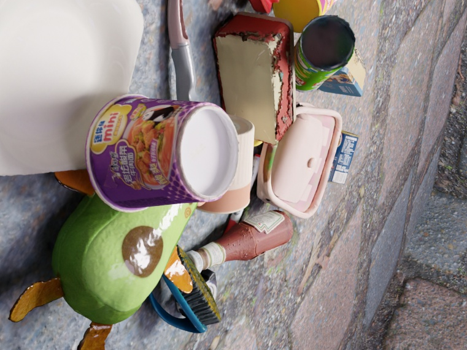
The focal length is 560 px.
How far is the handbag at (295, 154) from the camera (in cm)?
90.7
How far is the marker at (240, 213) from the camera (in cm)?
89.3
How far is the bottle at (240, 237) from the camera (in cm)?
84.7
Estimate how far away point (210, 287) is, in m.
0.81
